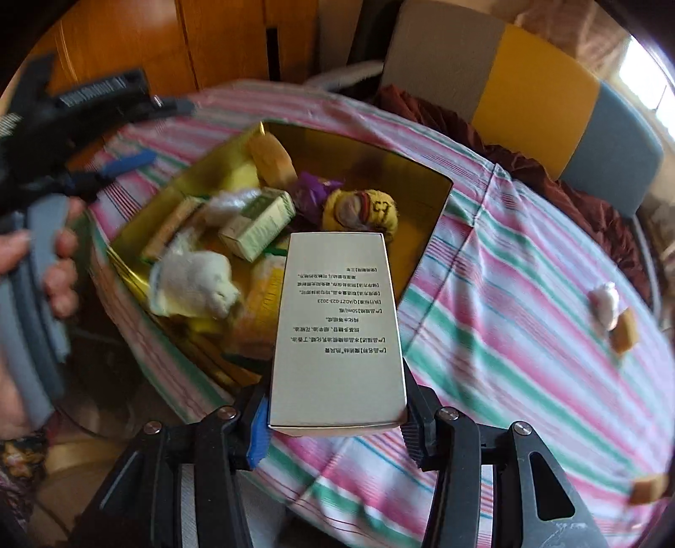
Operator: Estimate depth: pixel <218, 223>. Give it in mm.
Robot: roughly 231 millimeters
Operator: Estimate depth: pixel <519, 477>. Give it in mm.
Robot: roughly 43 millimeters
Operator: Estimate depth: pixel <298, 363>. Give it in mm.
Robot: roughly 94 millimeters
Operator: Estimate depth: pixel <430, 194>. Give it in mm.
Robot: roughly 259 millimeters
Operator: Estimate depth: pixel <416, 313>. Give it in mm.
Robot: roughly 219 millimeters
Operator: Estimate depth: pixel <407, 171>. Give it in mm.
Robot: roughly 256 millimeters
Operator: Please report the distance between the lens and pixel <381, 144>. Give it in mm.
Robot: roughly 327 millimeters
